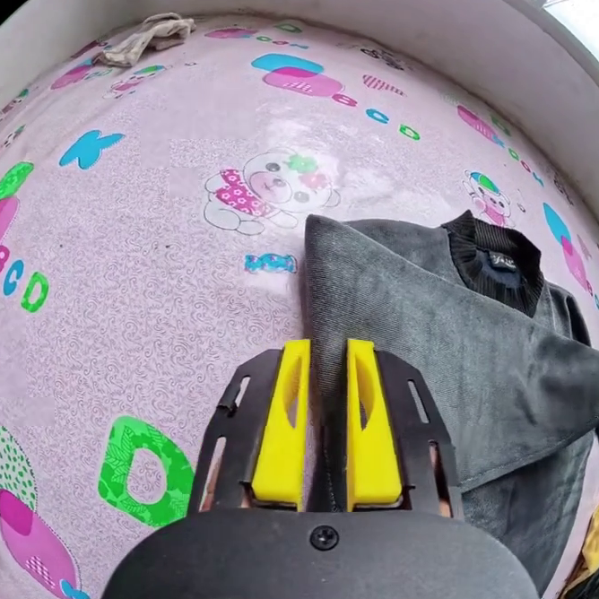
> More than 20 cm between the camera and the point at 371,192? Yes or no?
yes
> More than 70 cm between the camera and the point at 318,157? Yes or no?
no
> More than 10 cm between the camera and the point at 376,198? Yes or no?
yes
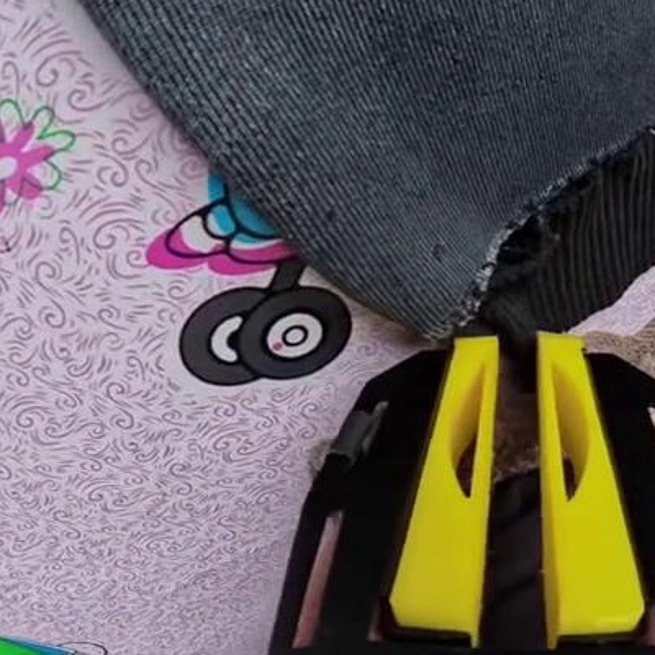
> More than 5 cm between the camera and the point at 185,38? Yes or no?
yes
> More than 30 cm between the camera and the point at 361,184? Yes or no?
no
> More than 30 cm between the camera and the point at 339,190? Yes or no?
no
